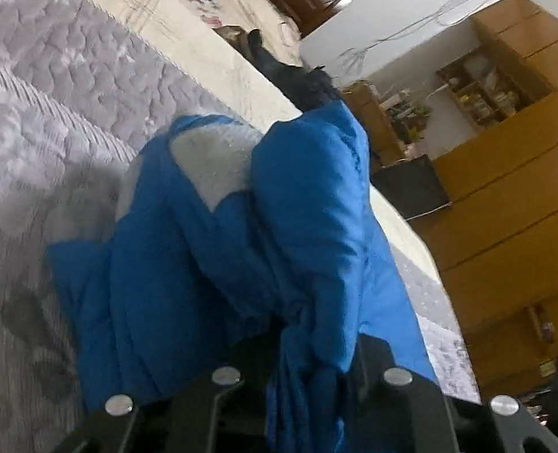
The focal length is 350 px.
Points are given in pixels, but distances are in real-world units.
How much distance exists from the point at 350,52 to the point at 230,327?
299.1cm

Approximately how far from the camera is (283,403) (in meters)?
0.081

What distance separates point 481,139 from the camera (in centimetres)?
191.1

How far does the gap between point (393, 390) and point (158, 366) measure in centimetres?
8.1

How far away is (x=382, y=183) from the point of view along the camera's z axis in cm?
215.8

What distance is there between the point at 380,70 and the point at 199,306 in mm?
3175

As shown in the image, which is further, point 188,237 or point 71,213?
point 71,213

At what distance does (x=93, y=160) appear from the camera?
0.189 m

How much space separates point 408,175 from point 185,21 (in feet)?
6.328

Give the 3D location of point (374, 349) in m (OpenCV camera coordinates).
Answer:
(0.026, 0.034, 0.090)

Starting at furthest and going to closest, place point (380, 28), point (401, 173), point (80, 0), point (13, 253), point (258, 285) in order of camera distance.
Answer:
1. point (380, 28)
2. point (401, 173)
3. point (80, 0)
4. point (13, 253)
5. point (258, 285)

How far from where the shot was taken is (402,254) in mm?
686

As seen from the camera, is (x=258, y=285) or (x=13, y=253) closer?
(x=258, y=285)

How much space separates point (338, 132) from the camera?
110 millimetres

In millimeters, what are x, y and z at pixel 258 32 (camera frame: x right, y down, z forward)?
(-72, -568, 920)

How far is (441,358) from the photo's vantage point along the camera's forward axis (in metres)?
0.595

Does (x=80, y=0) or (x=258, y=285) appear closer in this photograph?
(x=258, y=285)

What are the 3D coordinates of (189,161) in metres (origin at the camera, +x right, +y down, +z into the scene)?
(-0.033, -0.024, 0.124)

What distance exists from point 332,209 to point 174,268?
65 millimetres

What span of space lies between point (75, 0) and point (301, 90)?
0.575m

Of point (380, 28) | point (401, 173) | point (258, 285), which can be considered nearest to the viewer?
point (258, 285)

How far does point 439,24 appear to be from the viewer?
244.2 centimetres

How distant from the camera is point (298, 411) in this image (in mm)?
81
